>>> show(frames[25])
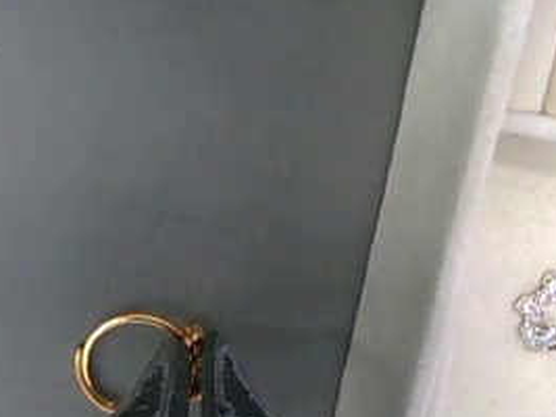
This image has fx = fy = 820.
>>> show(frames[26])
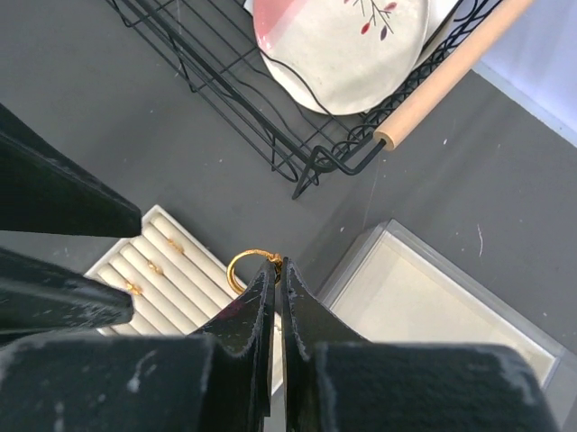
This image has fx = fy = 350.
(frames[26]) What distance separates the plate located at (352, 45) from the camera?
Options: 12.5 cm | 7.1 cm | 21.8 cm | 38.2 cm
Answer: 38.2 cm
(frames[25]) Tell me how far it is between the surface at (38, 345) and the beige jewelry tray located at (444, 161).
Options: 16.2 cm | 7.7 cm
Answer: 7.7 cm
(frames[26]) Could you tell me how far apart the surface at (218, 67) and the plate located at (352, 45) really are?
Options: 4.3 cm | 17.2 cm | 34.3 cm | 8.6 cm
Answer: 17.2 cm
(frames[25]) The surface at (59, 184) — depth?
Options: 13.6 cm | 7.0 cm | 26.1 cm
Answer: 13.6 cm
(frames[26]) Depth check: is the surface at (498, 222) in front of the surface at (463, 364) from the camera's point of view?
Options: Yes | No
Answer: No
